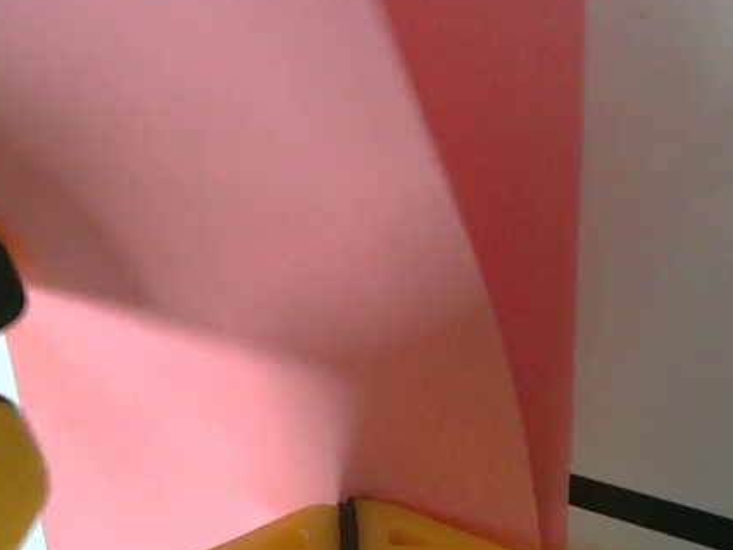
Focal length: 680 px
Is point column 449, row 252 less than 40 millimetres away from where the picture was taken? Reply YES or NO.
NO

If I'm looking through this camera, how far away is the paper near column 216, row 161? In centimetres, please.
Somewhere near 8.8 centimetres.

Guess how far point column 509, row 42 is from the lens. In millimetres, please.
68 millimetres.

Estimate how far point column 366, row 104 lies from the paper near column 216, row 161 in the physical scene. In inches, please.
approx 0.9 inches

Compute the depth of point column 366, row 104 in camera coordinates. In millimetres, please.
Point column 366, row 104 sits about 76 millimetres away.

